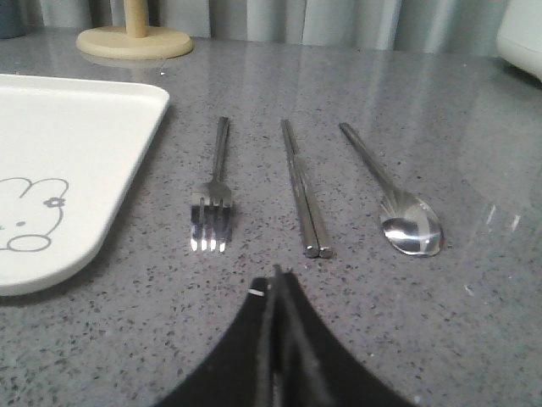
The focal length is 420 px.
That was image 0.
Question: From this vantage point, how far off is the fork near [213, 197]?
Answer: 24.7 centimetres

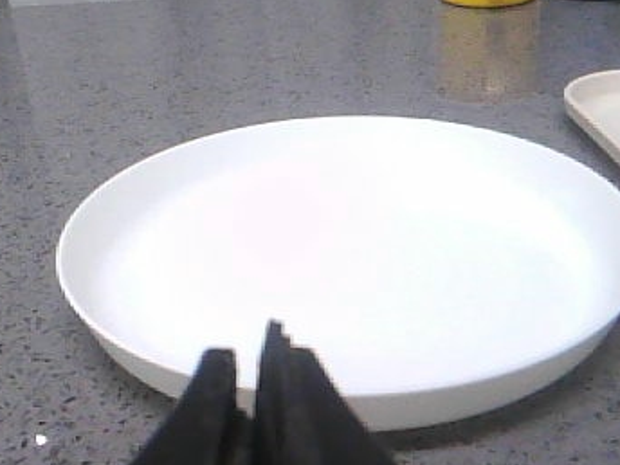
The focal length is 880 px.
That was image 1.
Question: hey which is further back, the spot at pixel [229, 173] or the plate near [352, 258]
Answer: The spot at pixel [229, 173]

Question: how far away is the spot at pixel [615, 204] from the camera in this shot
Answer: 29.7 centimetres

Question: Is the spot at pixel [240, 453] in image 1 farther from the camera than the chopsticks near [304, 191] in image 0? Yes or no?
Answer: No

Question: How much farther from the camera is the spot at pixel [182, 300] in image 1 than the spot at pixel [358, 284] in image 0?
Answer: 7.4 centimetres

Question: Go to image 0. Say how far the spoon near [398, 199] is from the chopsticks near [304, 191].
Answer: 6.3 centimetres

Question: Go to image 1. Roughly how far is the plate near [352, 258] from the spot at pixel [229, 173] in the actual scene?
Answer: 7.9 centimetres

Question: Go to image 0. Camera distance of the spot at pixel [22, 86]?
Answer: 39.3 centimetres

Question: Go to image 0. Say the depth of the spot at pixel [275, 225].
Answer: 24.8 centimetres

